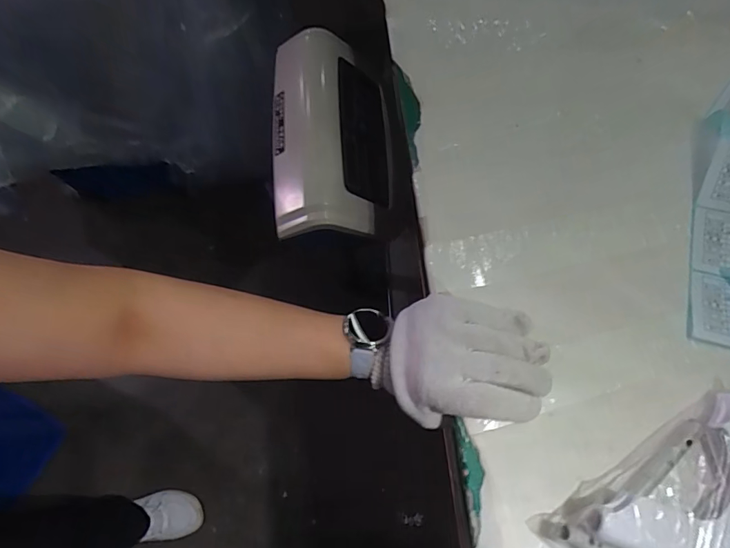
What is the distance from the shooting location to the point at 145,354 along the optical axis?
331mm

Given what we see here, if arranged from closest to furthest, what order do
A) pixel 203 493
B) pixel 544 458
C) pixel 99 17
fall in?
pixel 544 458
pixel 99 17
pixel 203 493

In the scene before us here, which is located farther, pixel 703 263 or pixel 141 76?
pixel 141 76

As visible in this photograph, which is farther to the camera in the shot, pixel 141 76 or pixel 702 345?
pixel 141 76

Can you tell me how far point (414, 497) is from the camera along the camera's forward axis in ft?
3.36

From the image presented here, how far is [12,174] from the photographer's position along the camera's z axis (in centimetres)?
83.8

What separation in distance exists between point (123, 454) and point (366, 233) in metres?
0.94

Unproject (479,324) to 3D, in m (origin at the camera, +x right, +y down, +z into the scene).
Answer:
(0.089, 0.040, 0.354)

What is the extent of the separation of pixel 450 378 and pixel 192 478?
94.6 centimetres

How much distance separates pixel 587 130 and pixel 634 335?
0.19 meters

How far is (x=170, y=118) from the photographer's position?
83.6 centimetres

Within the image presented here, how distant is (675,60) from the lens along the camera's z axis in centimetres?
43.3

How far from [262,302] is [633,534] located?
12.24 inches

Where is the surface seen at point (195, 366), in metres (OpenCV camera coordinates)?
(-0.131, 0.072, 0.351)

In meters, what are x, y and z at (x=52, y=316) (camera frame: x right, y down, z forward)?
(-0.192, 0.026, 0.279)

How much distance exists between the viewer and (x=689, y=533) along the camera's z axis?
300mm

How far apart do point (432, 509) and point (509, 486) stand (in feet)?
2.51

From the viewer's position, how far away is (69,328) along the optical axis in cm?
28.7

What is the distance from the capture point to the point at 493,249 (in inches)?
15.52

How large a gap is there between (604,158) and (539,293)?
0.15 meters

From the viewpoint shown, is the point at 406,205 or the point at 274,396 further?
the point at 274,396

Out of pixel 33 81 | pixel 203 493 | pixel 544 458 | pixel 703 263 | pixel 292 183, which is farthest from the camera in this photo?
pixel 203 493

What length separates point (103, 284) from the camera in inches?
12.12
